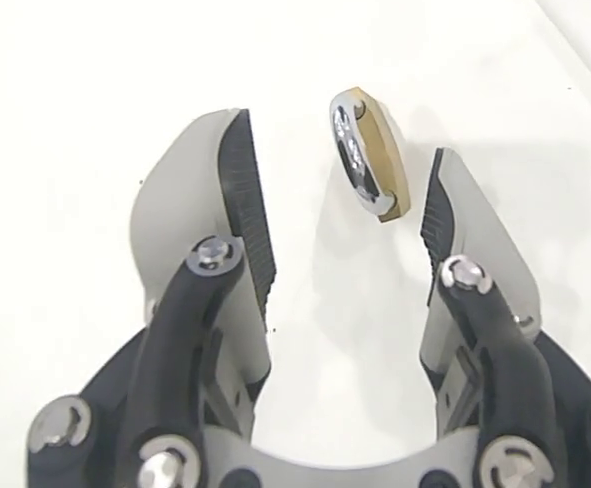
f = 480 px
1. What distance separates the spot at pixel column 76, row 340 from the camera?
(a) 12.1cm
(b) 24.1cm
(b)
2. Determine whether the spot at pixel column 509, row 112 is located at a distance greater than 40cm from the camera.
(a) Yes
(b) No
(b)
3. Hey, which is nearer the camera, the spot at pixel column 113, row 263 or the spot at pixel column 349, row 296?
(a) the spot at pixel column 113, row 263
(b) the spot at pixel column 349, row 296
(b)
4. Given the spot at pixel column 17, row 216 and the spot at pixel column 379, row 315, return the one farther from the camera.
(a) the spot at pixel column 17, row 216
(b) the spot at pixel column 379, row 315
(a)
